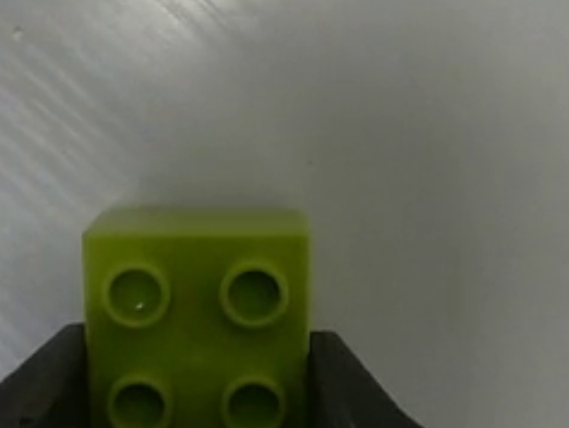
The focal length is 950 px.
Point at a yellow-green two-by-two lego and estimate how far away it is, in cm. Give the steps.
Location: (198, 323)
Edge pixels: (85, 327), (308, 327)
Apparent size = 308 − 85 = 223 px
Physical size ≈ 3.1 cm
Distance from the camera = focal length × physical size / apparent size = 950 × 3.1 / 223 = 13.2 cm
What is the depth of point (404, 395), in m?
0.155
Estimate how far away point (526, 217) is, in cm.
15.0
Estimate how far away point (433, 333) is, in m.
0.153
